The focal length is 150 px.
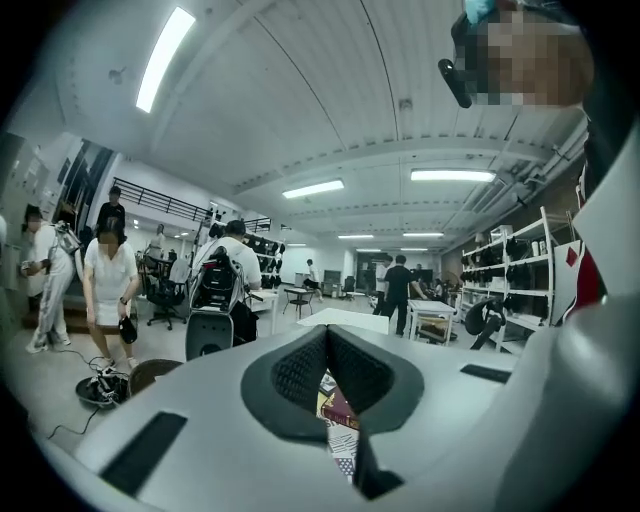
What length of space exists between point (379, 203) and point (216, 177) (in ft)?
12.10

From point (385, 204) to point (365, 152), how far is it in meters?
1.84

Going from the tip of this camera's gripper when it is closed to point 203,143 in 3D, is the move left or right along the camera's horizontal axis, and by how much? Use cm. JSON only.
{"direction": "left", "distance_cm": 184.2}

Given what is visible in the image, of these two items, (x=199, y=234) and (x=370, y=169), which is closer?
(x=370, y=169)

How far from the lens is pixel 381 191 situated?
2.84 meters

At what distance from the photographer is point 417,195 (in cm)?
272.0

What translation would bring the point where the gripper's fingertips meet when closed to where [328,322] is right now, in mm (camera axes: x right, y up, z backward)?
(51, -523, -1087)

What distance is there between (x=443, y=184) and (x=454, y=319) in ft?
11.81

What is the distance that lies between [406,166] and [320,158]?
1.35m

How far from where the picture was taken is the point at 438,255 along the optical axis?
4.46m

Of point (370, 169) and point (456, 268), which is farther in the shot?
point (456, 268)

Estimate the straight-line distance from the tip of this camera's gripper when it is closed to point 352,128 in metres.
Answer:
2.14

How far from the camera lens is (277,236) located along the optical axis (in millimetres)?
4367

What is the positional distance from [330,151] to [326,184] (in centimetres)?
49.6

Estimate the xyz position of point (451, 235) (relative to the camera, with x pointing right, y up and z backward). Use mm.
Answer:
(4097, 571, -3894)

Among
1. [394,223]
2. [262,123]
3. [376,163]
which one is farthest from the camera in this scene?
[394,223]

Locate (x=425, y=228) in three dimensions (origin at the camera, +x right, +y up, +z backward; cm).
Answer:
(322.5, 77.9, -412.6)

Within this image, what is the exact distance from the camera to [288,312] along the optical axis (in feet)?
12.20

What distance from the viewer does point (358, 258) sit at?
5455 millimetres

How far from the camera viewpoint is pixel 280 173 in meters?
2.32

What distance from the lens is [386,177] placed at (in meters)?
2.37

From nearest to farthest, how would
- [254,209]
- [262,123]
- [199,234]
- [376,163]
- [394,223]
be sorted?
[262,123]
[376,163]
[199,234]
[254,209]
[394,223]

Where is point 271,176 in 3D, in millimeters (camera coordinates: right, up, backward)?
(-913, 1414, -2523)

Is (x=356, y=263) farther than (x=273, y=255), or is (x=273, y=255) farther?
(x=356, y=263)

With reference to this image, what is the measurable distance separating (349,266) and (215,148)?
15.963 ft

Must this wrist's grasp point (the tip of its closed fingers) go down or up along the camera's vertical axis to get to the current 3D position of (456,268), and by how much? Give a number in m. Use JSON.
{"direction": "down", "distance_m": 0.425}

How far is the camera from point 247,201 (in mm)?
3455
